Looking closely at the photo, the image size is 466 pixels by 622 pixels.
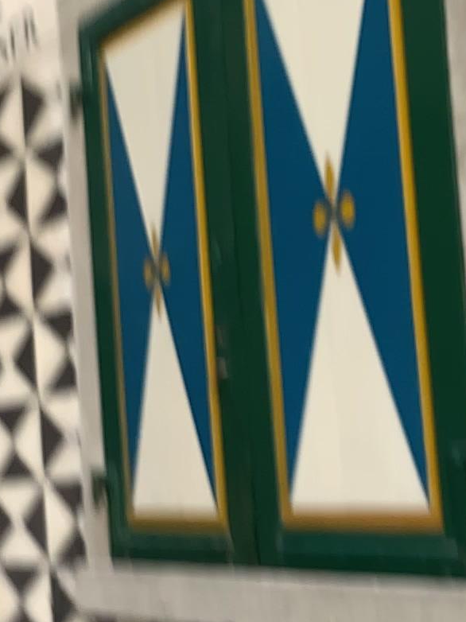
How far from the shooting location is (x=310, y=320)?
9.56ft

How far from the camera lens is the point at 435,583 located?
259cm

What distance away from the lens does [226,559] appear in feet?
10.5

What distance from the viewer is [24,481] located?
406cm

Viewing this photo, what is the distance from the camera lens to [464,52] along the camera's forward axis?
254 centimetres

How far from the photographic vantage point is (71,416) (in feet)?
12.7

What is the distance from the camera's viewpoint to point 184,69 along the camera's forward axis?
3.32 m

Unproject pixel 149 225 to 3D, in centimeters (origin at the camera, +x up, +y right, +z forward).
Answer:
(23, -23, 350)

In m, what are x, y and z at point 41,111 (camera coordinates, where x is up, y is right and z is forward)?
(0.62, -0.59, 3.99)

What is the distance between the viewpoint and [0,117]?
4.22 m

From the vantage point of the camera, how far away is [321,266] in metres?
2.87
